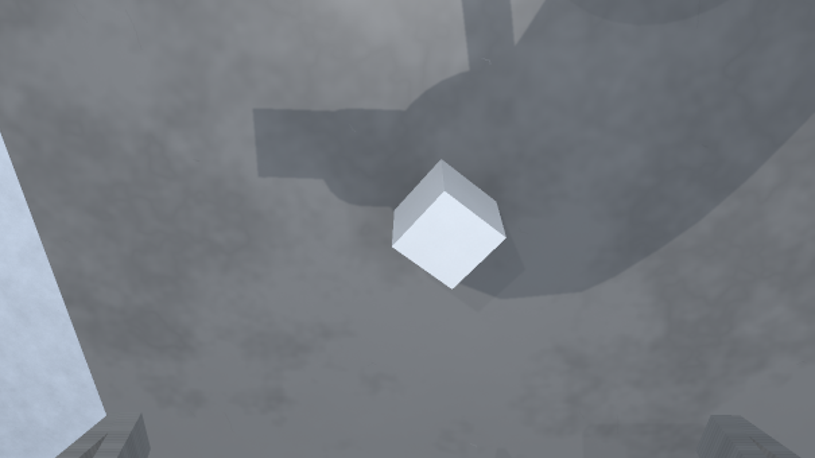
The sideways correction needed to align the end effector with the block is 2.3 cm to the right.
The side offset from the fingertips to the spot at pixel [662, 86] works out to 11.8 cm to the right.
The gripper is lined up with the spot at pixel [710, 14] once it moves 13.1 cm to the right and 2.9 cm up.
